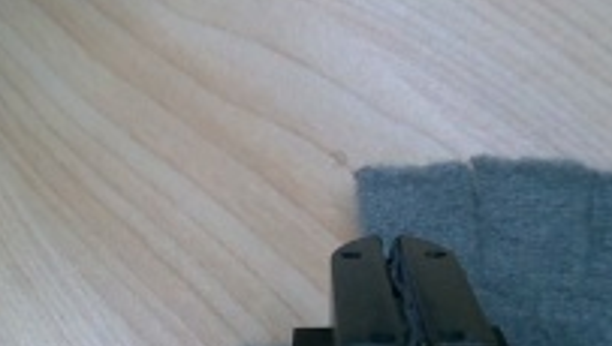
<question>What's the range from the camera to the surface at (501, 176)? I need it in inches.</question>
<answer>~5.5 in</answer>
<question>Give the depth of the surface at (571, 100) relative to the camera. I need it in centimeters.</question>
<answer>~14.9 cm</answer>
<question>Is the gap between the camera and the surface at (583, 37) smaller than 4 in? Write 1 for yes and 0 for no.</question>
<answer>0</answer>
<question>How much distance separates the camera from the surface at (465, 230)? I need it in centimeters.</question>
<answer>~13.0 cm</answer>
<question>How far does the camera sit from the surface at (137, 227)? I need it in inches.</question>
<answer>~6.0 in</answer>
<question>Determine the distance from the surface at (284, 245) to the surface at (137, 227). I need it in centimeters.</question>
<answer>~3.5 cm</answer>
